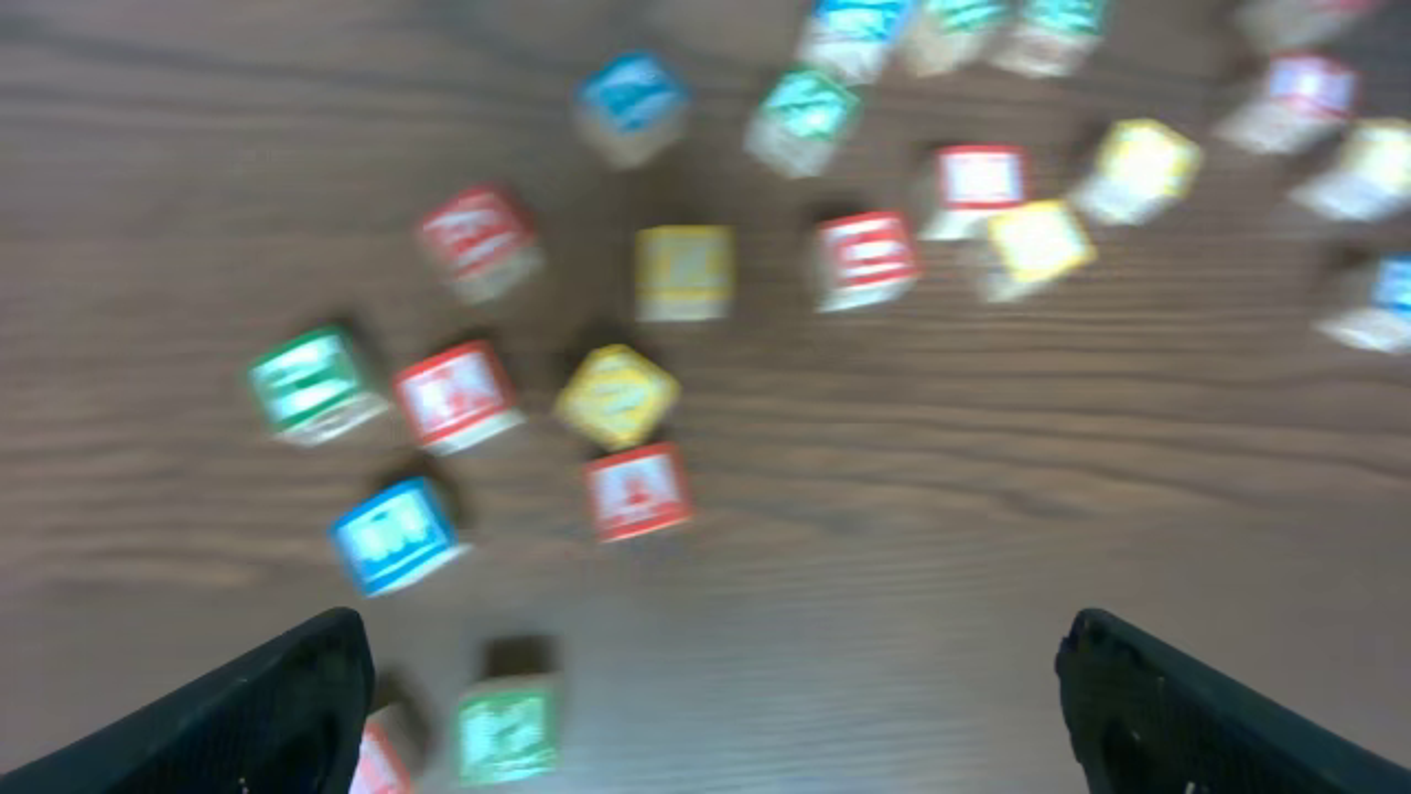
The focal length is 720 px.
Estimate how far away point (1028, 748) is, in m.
0.287
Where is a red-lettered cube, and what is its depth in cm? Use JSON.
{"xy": [453, 389], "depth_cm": 26.4}
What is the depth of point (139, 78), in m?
0.309
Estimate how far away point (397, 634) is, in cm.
27.3
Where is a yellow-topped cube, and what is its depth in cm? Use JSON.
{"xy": [620, 395], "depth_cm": 27.0}
